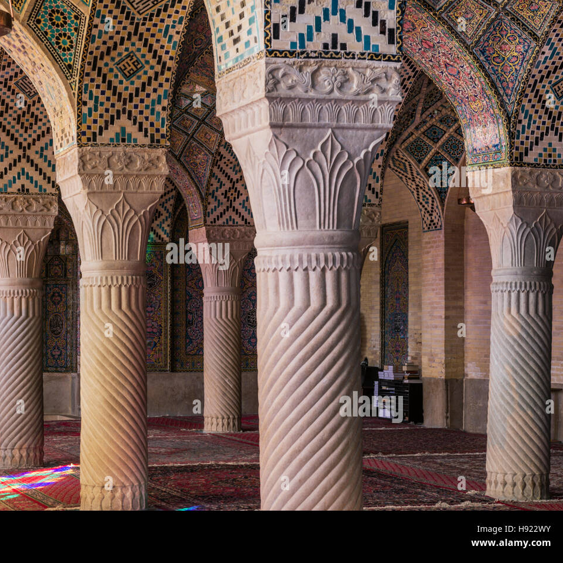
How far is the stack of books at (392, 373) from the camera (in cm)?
1445.3
